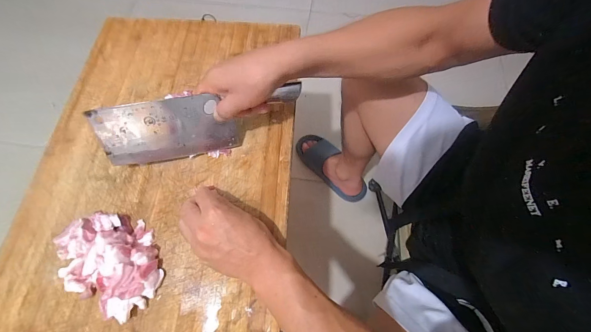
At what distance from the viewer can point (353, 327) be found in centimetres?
28.3

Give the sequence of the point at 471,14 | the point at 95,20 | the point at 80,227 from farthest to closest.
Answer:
the point at 95,20 → the point at 80,227 → the point at 471,14

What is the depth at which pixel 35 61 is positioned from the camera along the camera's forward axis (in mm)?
1598

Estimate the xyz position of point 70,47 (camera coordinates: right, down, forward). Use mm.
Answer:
(-1398, -739, 1682)

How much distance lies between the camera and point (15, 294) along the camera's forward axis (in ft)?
1.146

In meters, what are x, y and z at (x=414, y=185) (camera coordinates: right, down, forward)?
(0.233, 0.038, 0.529)

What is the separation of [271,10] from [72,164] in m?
1.039

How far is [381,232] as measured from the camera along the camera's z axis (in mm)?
835

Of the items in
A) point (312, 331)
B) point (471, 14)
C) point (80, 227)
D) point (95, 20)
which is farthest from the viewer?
point (95, 20)

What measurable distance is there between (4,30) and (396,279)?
223.7cm

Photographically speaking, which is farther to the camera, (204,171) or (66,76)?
(66,76)

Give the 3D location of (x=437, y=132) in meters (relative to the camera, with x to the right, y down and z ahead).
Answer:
(0.254, -0.059, 0.486)

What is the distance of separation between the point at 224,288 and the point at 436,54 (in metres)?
0.407

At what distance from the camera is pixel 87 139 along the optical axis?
1.434ft

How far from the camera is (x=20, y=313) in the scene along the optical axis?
0.341 meters

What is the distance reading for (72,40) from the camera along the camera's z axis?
1.685m

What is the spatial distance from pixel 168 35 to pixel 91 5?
5.421 feet

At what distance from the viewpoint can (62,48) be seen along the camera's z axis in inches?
65.49

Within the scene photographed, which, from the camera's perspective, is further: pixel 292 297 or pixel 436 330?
pixel 436 330

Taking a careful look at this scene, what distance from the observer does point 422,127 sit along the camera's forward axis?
0.478 metres

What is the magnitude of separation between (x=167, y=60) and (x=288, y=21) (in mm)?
860

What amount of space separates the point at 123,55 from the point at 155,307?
446mm

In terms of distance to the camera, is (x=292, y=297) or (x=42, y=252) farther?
(x=42, y=252)
